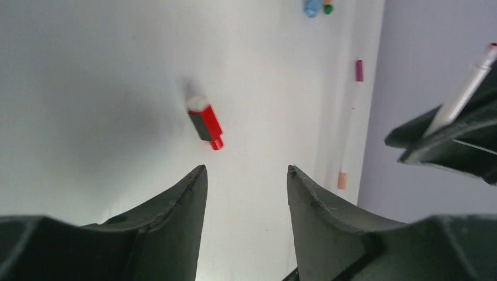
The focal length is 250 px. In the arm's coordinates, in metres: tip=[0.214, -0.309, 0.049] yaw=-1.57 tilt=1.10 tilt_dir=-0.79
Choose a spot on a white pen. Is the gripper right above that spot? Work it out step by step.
White pen: at (450, 108)
Spot straight below the gripper: (194, 159)
Error right in the picture: about 0.088 m
Error up in the picture: about 0.036 m
Picture right, in the arm's axes = (cos(yaw), sin(yaw)) = (cos(-1.57), sin(-1.57)) = (0.001, -1.000)
Picture up, in the arm's axes = (-sin(yaw), cos(yaw)) = (1.000, 0.001)
Move = error right * picture right + error up * picture up = 0.088 * (0.001, -1.000) + 0.036 * (1.000, 0.001) = (0.036, -0.088) m
Target = tip + move = (0.214, -0.309) + (0.036, -0.088) = (0.250, -0.397) m
Length of the move = sqrt(0.036^2 + (-0.088)^2) = 0.095 m
Lined up (within 0.02 m)? 0.095 >= 0.02, so no
